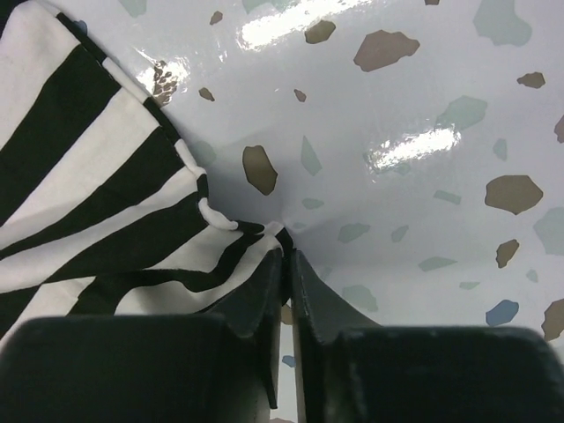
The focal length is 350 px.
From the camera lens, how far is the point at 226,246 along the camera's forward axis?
146mm

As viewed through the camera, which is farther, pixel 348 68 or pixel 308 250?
pixel 308 250

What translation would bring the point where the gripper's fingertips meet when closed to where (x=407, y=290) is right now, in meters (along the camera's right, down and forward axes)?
(0.054, 0.015, 0.005)

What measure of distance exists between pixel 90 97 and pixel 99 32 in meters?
0.023

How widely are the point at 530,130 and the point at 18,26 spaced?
0.185m

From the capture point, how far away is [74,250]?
148 millimetres

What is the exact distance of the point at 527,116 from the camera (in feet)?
0.395

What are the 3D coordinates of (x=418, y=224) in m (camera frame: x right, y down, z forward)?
(0.053, 0.003, 0.141)

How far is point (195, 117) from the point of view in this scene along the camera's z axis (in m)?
0.131

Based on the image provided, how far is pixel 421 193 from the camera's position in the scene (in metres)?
0.135

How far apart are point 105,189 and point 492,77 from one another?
153mm

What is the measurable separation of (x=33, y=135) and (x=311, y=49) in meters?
0.115

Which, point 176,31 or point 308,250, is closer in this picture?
point 176,31

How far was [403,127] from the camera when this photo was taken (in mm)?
126

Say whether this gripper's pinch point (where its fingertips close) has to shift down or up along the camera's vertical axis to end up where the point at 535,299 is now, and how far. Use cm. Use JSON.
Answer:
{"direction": "down", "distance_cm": 1.8}

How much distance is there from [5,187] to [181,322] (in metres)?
0.163

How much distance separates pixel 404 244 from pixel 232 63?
0.098 m

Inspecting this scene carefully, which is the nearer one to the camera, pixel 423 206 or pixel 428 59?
pixel 428 59

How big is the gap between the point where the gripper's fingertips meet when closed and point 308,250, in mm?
11

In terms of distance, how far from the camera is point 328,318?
0.076 m

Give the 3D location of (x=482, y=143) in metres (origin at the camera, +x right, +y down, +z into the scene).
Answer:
(0.071, -0.027, 0.125)

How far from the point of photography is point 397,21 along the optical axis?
11.2 cm

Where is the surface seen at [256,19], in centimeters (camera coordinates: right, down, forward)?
(-1.1, -6.6, 11.6)

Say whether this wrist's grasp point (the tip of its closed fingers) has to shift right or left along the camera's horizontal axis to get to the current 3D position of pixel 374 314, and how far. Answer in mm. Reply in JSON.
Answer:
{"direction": "right", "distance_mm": 41}

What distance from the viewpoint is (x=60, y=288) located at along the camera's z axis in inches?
6.64
